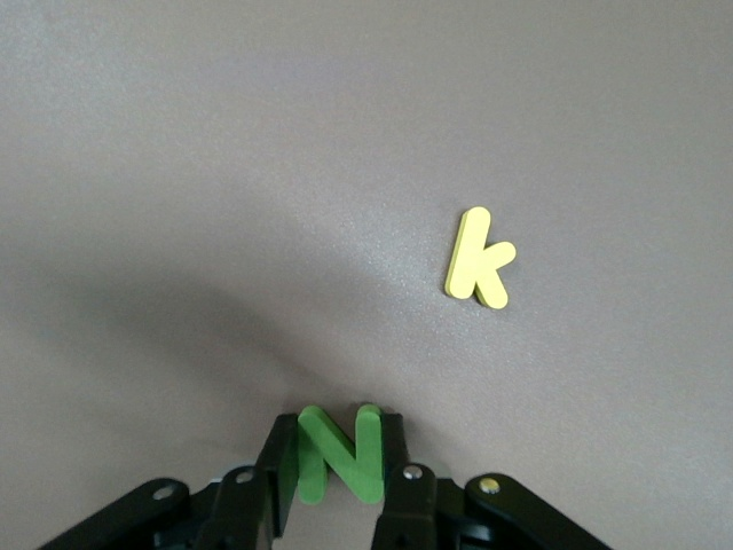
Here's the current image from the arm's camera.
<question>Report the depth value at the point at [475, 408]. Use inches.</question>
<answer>6.4 inches</answer>
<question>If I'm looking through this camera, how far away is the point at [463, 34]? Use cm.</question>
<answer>16.5 centimeters</answer>
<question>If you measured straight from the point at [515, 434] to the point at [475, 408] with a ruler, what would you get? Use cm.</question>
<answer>1.9 centimeters</answer>
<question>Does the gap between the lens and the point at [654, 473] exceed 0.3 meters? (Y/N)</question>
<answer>N</answer>
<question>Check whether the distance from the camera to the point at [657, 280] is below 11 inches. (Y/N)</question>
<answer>Y</answer>
